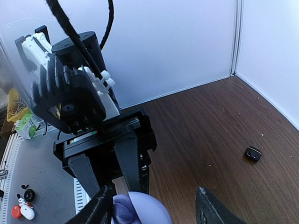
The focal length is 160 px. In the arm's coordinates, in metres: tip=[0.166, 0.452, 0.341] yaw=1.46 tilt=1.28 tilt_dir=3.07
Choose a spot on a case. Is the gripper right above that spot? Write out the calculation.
Case: at (145, 211)
Where the gripper would land: (154, 195)
Gap right in the image ≈ -0.005 m
Gap up in the image ≈ -0.013 m
Image right, in the arm's axes = (cos(yaw), sin(yaw)) = (cos(1.46), sin(1.46)) = (0.111, 0.994)
Image up, in the arm's axes = (-sin(yaw), cos(yaw)) = (-0.994, 0.111)
Move = gap right × image right + gap up × image up = -0.005 × (0.111, 0.994) + (-0.013) × (-0.994, 0.111) = (0.012, -0.006) m
Goal = tip + move = (0.166, 0.452) + (0.012, -0.006) = (0.178, 0.446) m
Distance to move = √(0.012² + (-0.006)²) = 0.013 m
Lined up (within 0.02 m)? 0.013 < 0.02, so yes
